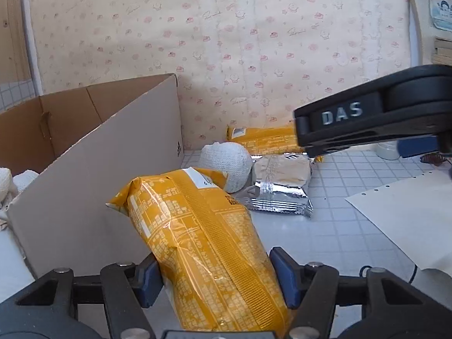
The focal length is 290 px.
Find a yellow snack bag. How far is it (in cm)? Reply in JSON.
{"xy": [219, 277], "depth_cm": 10.9}
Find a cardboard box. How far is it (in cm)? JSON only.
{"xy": [88, 139], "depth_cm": 14.0}
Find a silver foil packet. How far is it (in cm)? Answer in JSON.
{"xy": [281, 177], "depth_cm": 27.4}
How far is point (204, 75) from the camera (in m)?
0.362
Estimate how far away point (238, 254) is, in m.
0.118
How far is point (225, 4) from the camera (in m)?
0.308
